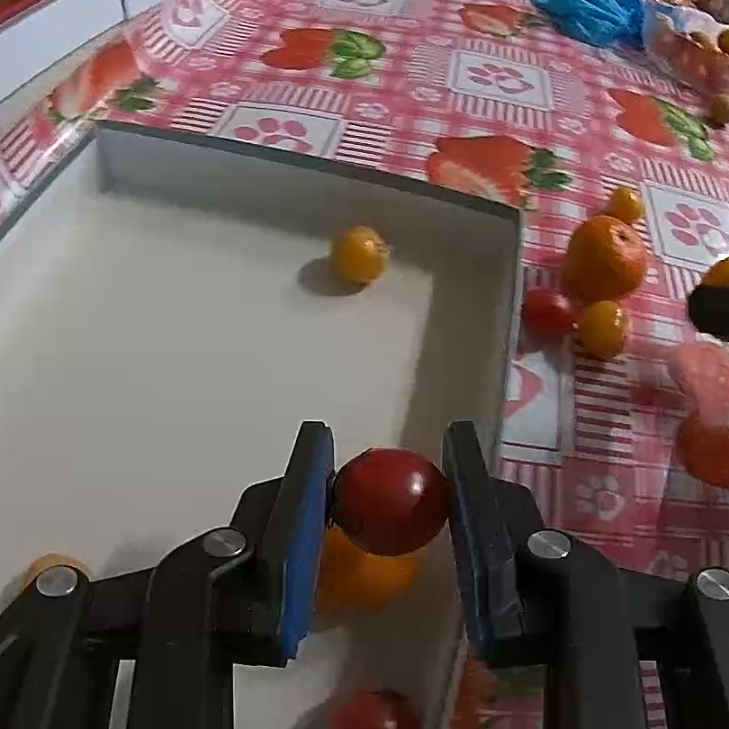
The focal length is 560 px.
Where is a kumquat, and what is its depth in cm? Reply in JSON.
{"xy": [358, 253], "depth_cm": 22.3}
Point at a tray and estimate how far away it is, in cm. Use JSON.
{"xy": [311, 167], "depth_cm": 23.9}
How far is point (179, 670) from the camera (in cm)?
5.1
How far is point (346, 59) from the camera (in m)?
0.37
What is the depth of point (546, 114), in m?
0.35
